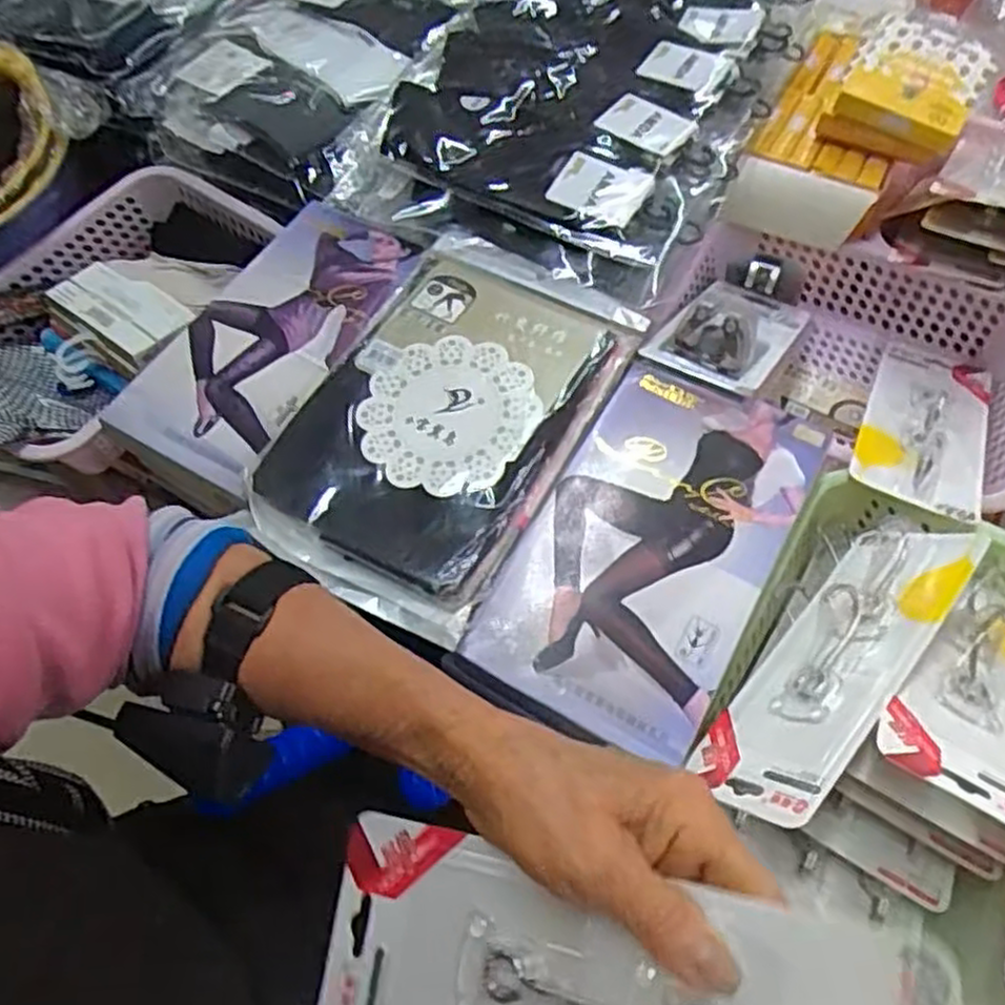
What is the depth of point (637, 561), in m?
0.507
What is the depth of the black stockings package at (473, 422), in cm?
56.1
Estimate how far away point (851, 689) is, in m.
0.474
